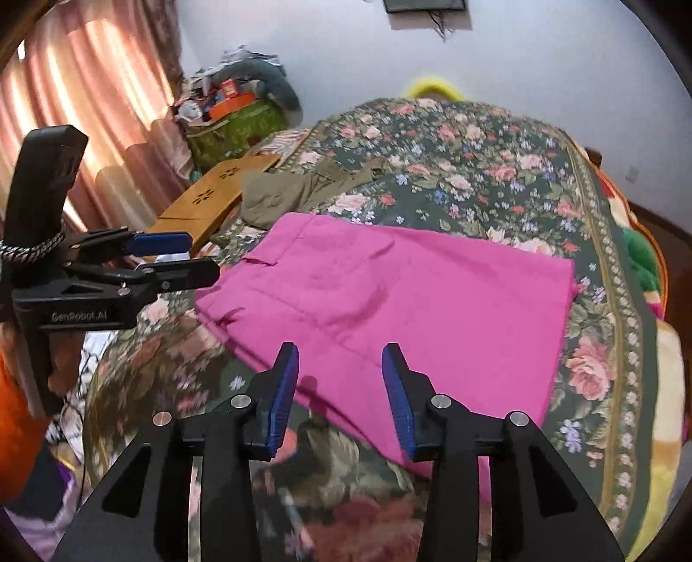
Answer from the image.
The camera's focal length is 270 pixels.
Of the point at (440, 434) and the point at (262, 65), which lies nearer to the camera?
point at (440, 434)
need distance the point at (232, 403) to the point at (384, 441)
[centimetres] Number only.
9.0
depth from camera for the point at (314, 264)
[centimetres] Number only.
26.5
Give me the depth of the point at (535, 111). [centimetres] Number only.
85.4
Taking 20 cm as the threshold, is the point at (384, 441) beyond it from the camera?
No.
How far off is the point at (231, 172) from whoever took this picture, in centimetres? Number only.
80.0
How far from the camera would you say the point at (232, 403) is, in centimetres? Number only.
7.6
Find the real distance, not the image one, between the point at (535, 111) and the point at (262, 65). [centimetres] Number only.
154.2
